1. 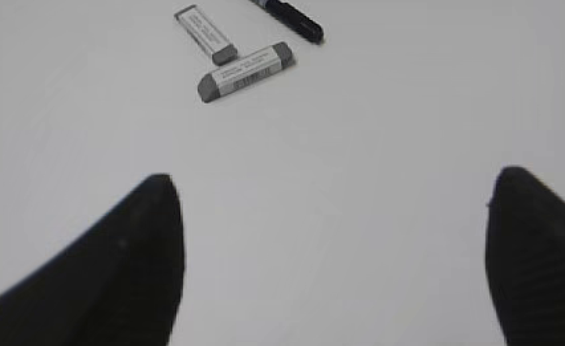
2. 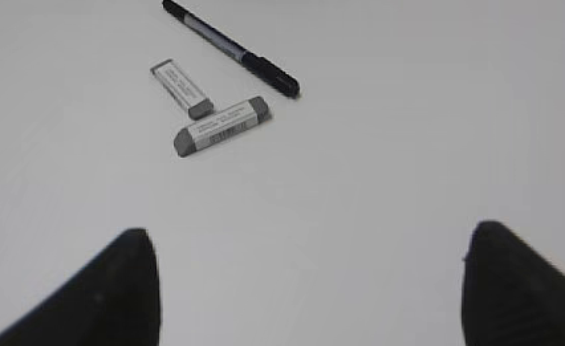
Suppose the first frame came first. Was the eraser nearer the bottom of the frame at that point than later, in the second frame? no
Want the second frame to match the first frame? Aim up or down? down
